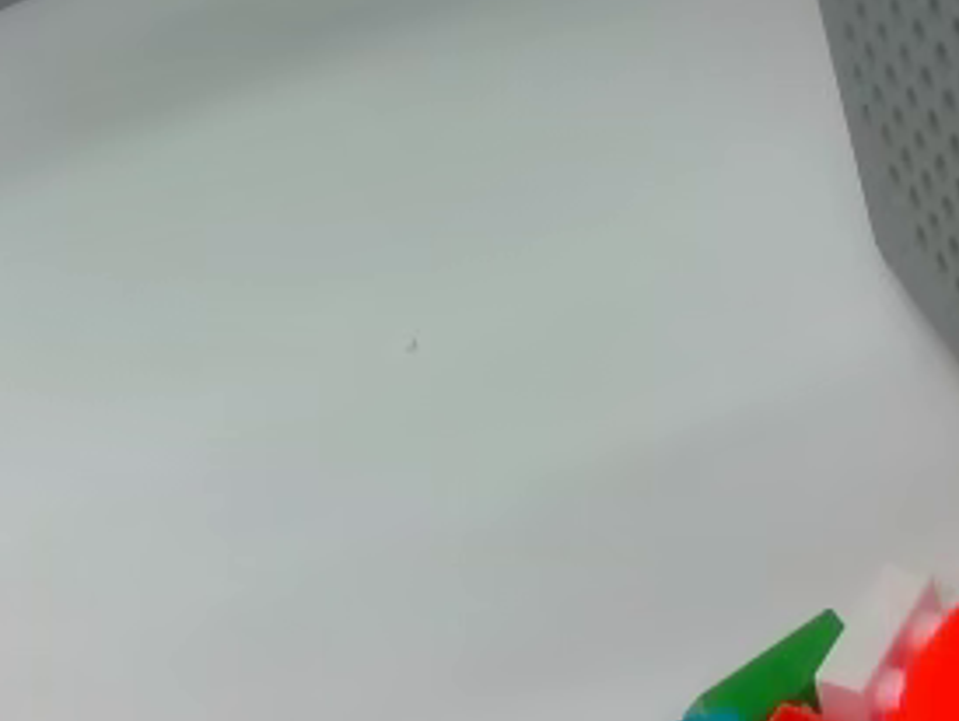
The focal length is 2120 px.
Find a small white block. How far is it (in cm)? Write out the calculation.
Pixel: (894, 617)
Opposite edges: (829, 715), (918, 576)
Size in pixels = √((918 - 829)² + (715 - 576)²) = 165 px
Real size ≈ 3.3 cm
Depth = focal length × real size / size in pixels = 2120 × 3.3 / 165 = 42.4 cm
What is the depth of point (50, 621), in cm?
49.8
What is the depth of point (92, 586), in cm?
50.3
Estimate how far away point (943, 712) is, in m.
0.379
